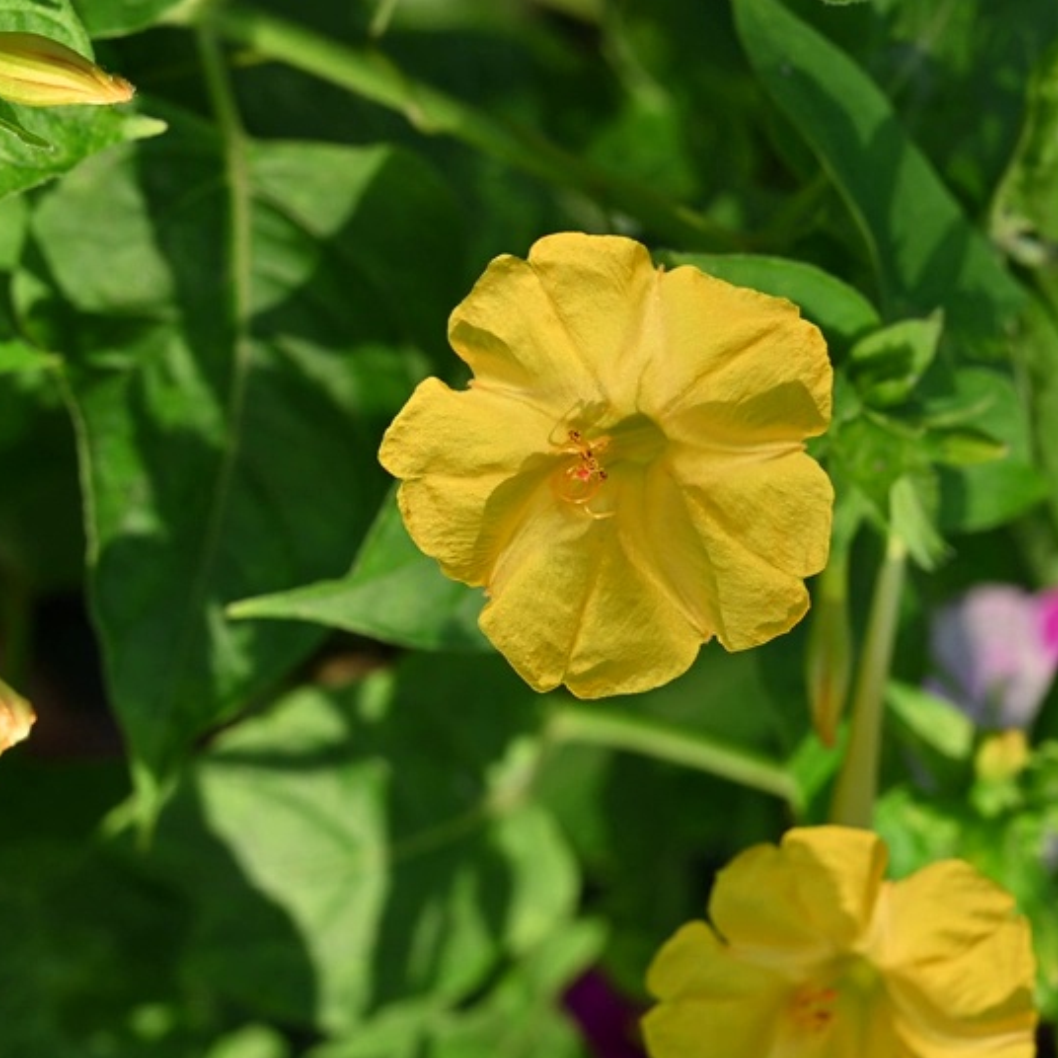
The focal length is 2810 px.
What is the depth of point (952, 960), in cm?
20.8
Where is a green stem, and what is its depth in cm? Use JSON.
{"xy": [464, 125], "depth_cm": 23.2}
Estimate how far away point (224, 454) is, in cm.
22.6
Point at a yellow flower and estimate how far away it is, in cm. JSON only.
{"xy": [620, 462], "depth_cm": 20.5}
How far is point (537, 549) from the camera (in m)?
0.197
